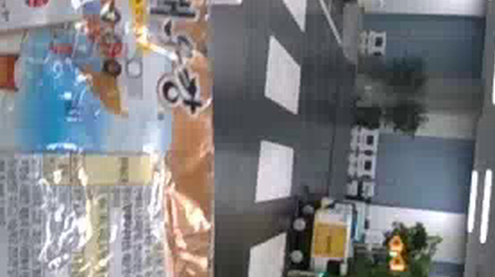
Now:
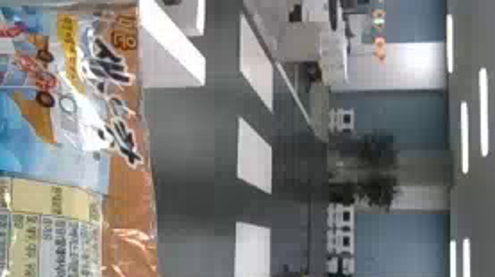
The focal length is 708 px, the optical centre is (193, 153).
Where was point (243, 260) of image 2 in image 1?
[266, 177]
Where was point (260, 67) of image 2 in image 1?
out of view
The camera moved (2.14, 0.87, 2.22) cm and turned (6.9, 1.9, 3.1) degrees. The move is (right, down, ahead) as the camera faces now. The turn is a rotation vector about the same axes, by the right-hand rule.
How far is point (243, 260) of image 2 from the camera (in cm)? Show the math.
Same point in image 1: (266, 177)
Lens distortion: small
With the camera's turn undone = (266, 177) rotated by (-6.9, -1.9, -3.1) degrees = (247, 259)
Parallax in x = 247 - 243 = 4 px, too small to triangulate
Depth ~ 552.3 cm
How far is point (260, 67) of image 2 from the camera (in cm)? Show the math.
Same point in image 1: out of view, so can't triangulate
Depth ~ 605.6 cm
